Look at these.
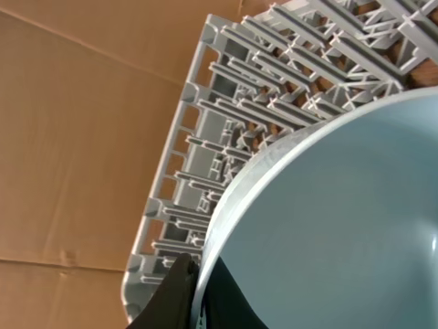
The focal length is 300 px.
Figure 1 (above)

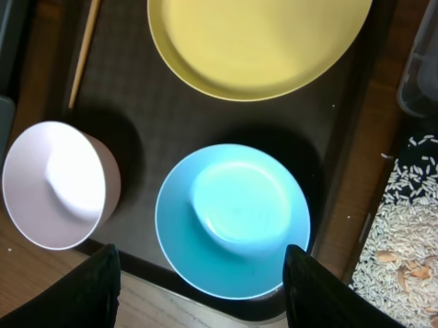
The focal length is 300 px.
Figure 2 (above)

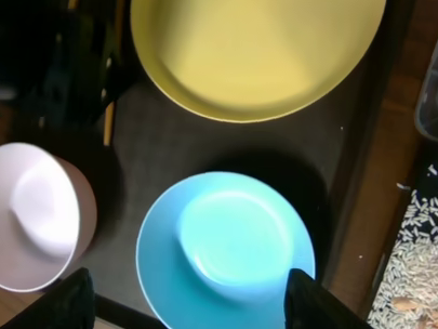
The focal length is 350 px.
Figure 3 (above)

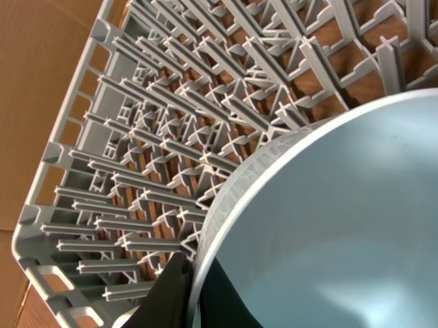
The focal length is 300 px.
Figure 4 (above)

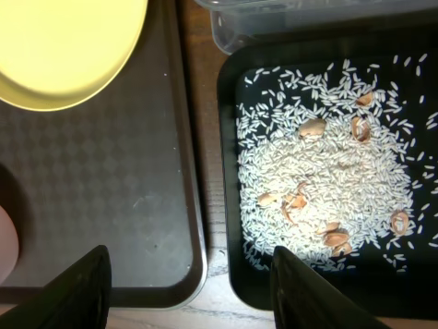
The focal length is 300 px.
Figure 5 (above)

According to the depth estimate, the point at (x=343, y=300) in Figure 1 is 0.14 m from the camera.
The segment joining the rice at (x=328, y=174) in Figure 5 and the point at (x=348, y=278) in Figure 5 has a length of 0.09 m.
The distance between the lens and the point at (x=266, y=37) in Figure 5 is 0.22 m.
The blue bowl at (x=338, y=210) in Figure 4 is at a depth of 0.13 m.
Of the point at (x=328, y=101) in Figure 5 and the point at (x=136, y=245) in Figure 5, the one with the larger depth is the point at (x=136, y=245) in Figure 5.
